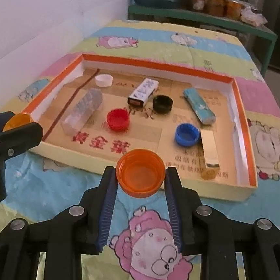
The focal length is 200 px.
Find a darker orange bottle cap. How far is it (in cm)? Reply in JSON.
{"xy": [141, 172], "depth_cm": 12.2}
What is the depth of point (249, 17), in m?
0.848
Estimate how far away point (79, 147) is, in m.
0.241
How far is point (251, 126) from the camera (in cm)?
28.9
